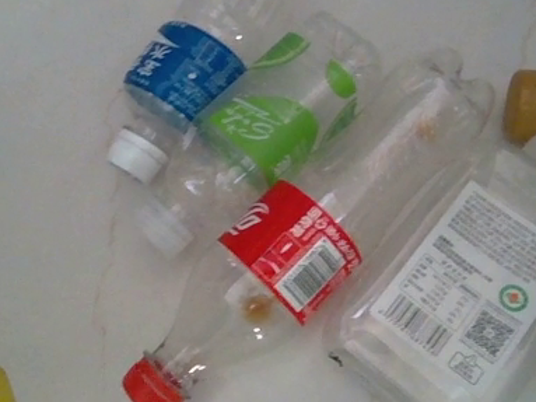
**Question:** If this photo were flipped vertically, would the blue-label bottle at (186, 70) appear on the left or right side of the gripper?
**Answer:** Left.

**Question:** Reading the picture as a north-up map, is the red cap at (153, 388) further north than the green-label bottle at (280, 115)?
**Answer:** No.

**Question:** Suppose the image is a map with north at the top. Is the white label at (466, 287) north of the green-label bottle at (280, 115)?
**Answer:** No.

**Question:** On a mirror-reversed display of this view, which side of the red cap at (153, 388) would the green-label bottle at (280, 115) show up on, left or right?
**Answer:** Left.

**Question:** Is there more horizontal room between the blue-label bottle at (186, 70) and the right edge of the photo than between it and the left edge?
**Answer:** Yes.

**Question:** If I tell a helper to swap the white label at (466, 287) with the red cap at (153, 388), in which direction would they carry the red cap at (153, 388) across the image, right or left?
**Answer:** Right.

